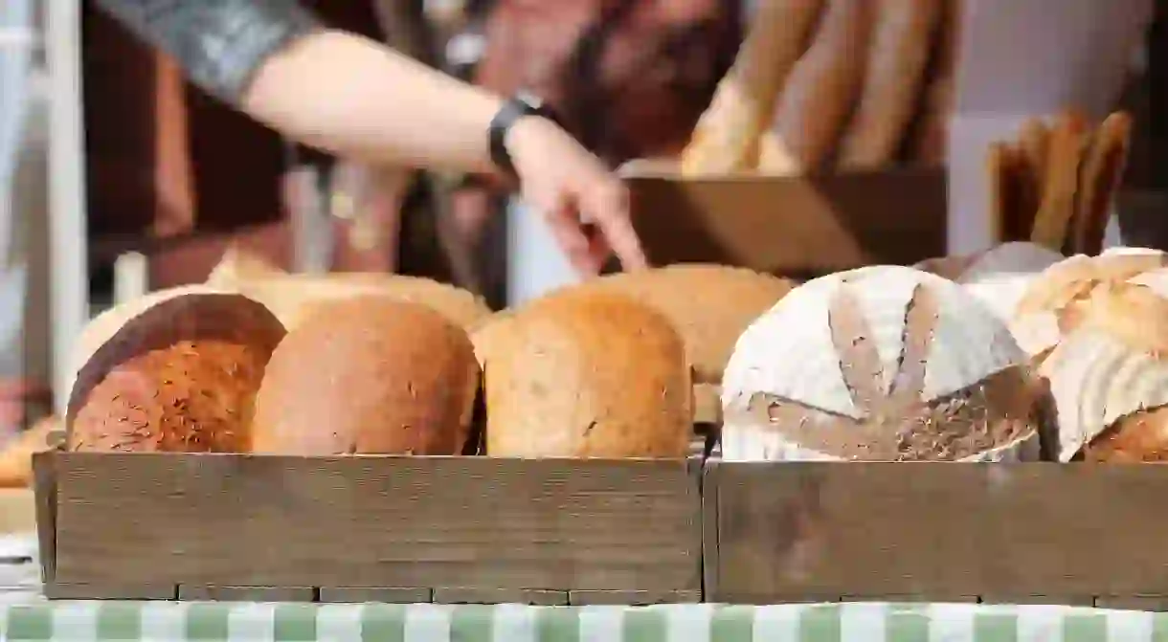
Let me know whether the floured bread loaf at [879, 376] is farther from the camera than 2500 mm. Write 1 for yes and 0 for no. 0
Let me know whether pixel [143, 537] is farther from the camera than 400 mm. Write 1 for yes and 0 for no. 1
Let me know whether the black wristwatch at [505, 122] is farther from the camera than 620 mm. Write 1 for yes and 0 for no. 1
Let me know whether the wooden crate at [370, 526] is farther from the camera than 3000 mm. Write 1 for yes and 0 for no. 0
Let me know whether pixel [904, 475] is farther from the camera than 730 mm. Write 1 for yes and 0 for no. 1
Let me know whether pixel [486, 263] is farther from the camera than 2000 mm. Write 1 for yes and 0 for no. 0
